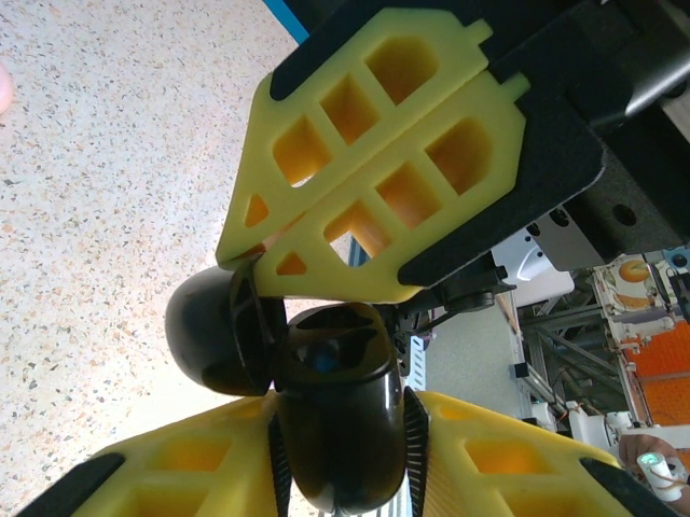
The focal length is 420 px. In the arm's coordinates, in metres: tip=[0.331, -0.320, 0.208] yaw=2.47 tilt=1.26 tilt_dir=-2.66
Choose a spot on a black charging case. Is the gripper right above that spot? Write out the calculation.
Black charging case: pixel (343, 442)
Where the gripper would land: (25, 468)
Gap right in the picture ≈ -0.015 m (as if seen from straight overhead; perspective puts the point's pixel right of the landing spot)
Gap up in the picture ≈ -0.010 m (as if seen from straight overhead; perspective puts the point's pixel above the landing spot)
Picture right, in the arm's axes = (cos(yaw), sin(yaw)) = (cos(2.47), sin(2.47)) = (-0.783, 0.622)
Picture up, in the arm's axes = (-sin(yaw), cos(yaw)) = (-0.622, -0.783)
Move = gap right × picture right + gap up × picture up = -0.015 × (-0.783, 0.622) + (-0.010) × (-0.622, -0.783) = (0.018, -0.001) m
Goal = tip + move = (0.331, -0.320) + (0.018, -0.001) = (0.349, -0.321) m
Distance to move = √(0.018² + (-0.001)²) = 0.018 m
Lined up (within 0.02 m)? 0.018 < 0.02, so yes
